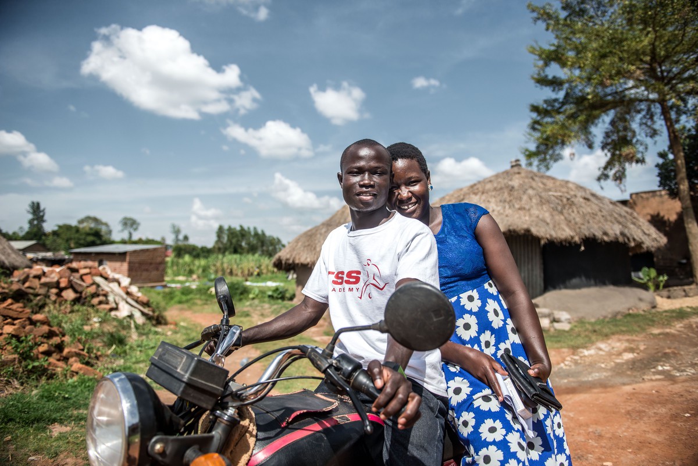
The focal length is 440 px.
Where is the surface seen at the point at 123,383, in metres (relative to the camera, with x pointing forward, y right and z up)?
(1.07, -0.56, -0.37)

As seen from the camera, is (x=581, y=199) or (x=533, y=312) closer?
(x=533, y=312)

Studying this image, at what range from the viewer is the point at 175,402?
51.7 inches

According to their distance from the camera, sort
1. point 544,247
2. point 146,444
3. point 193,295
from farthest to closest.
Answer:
point 193,295, point 544,247, point 146,444

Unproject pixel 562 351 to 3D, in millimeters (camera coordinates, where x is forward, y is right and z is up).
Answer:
(8289, 4059, -2242)

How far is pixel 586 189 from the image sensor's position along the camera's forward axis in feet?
45.8

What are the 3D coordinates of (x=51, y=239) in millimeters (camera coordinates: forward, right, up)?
(49812, -33951, -797)

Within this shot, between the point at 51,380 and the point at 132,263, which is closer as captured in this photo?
the point at 51,380

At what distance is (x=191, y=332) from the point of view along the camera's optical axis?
10945 mm

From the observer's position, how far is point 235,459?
120cm

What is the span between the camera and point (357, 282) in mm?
1774

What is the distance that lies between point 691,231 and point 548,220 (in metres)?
5.54

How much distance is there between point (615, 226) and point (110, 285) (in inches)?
533

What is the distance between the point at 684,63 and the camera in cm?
1269

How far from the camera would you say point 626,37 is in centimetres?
1250

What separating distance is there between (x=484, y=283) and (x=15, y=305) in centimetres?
752

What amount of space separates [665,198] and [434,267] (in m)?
21.3

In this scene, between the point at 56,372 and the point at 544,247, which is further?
the point at 544,247

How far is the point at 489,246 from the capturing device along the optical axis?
218cm

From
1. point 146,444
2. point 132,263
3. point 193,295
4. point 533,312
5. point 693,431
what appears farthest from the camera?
point 132,263

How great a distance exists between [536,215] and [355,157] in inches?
443

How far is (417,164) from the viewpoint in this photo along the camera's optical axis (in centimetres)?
236

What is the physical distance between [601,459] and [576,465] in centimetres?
26
